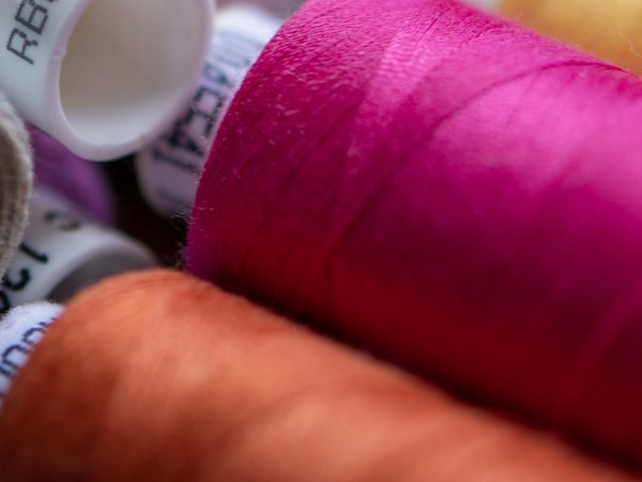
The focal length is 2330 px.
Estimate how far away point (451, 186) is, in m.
0.106
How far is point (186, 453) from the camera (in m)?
0.102
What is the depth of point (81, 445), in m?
0.104
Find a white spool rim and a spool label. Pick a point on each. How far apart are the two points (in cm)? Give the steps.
White spool rim: at (78, 20), depth ~ 11.8 cm
Spool label: at (202, 110), depth ~ 12.1 cm
Offset across the image ~ 0.8 cm
Depth offset = 12.1 - 11.8 = 0.3 cm
Distance = sqrt(offset across the image**2 + depth offset**2) = sqrt(0.8**2 + 0.3**2) = 0.9 cm
